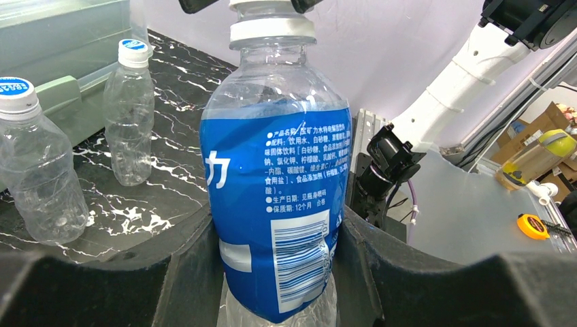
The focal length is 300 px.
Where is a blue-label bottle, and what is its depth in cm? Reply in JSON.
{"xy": [275, 191], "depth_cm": 9.0}
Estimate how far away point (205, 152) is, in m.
0.100
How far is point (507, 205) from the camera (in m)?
0.726
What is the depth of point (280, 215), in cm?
9.2
